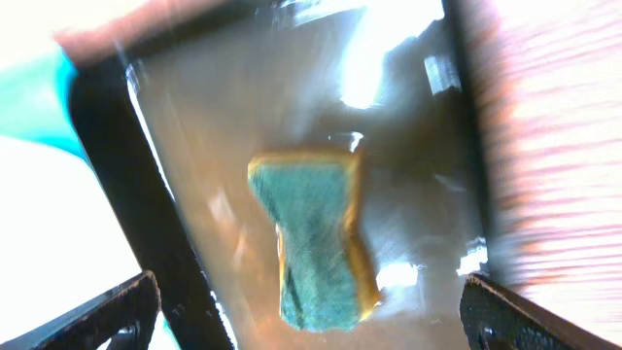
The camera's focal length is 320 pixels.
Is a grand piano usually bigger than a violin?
Yes, much bigger.
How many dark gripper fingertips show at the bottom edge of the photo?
Two.
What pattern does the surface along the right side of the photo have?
It has blurry reddish and pale stripes.
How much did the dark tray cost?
Can't tell from the photo.
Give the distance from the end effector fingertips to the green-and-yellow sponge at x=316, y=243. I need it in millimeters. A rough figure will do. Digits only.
61
